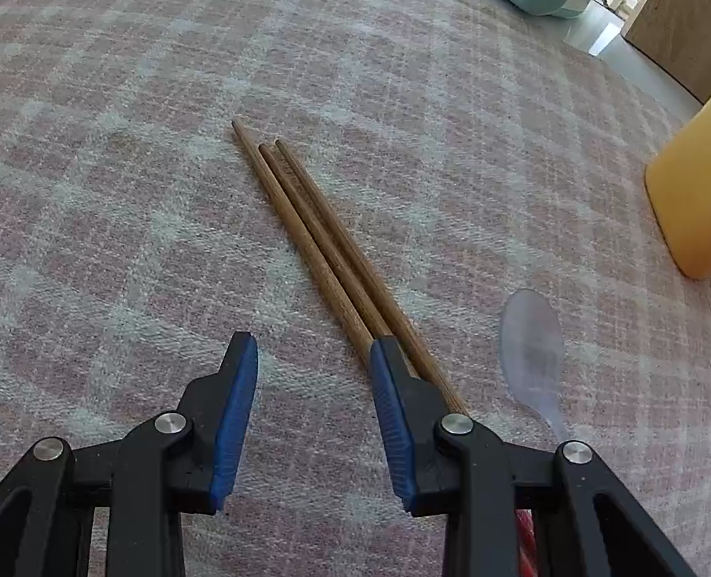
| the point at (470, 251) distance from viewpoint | 6.9 in |
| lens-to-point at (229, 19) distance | 7.3 in |
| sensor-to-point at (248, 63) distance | 7.0 in |
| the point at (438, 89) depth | 8.0 in |
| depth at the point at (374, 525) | 5.1 in |
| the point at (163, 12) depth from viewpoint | 7.0 in |
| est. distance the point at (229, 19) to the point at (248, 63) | 1.7 in |
